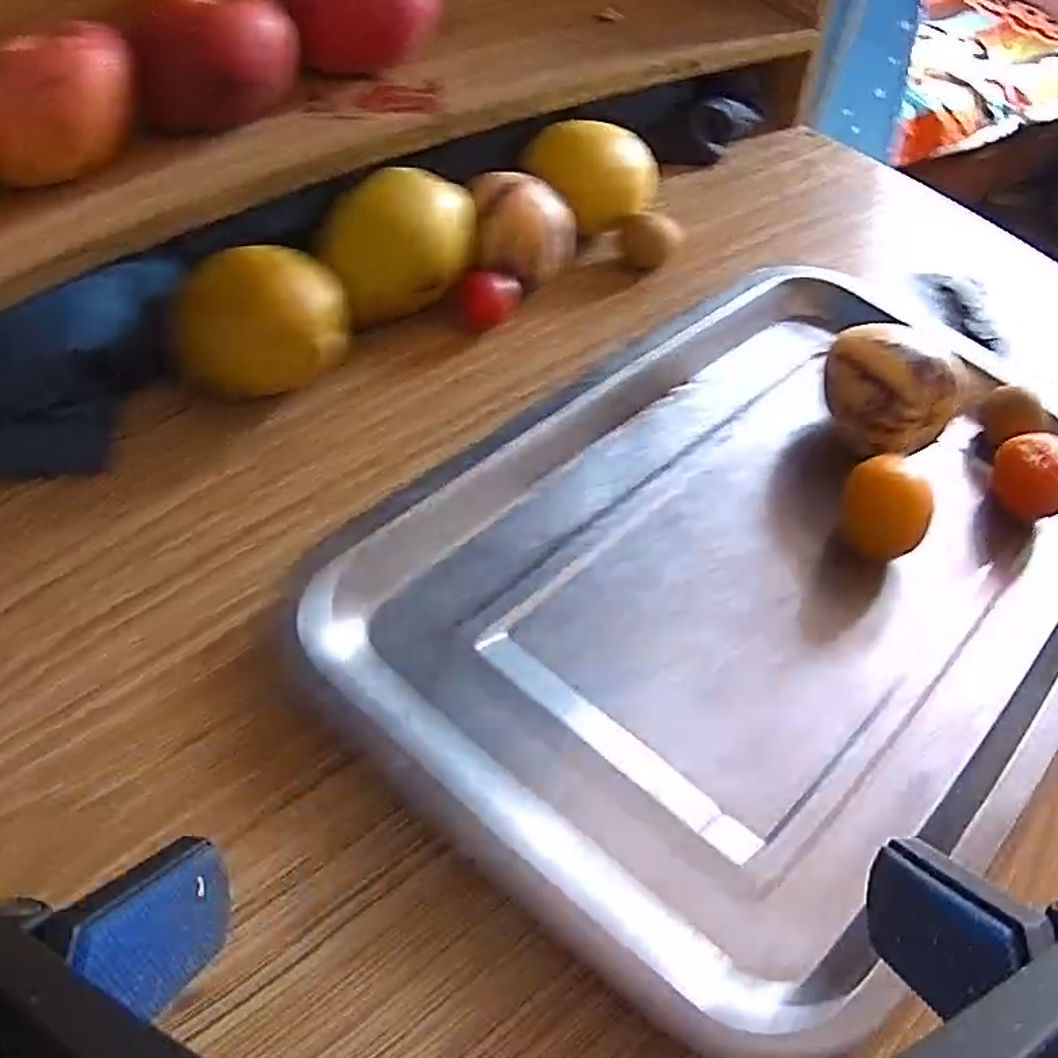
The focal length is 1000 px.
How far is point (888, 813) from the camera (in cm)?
27.0
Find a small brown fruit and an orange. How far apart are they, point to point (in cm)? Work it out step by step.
Small brown fruit: at (889, 384), depth ≈ 32.7 cm
Orange: at (889, 506), depth ≈ 31.2 cm
Gap in the image plane ≈ 4.5 cm
Depth gap = 32.7 - 31.2 = 1.5 cm
Straight-line distance = sqrt(gap in the image plane^2 + depth gap^2) = sqrt(4.5^2 + 1.5^2) = 4.7 cm
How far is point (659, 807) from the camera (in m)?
0.265
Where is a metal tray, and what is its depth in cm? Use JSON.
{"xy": [610, 647], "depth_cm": 29.7}
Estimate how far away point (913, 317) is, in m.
0.405
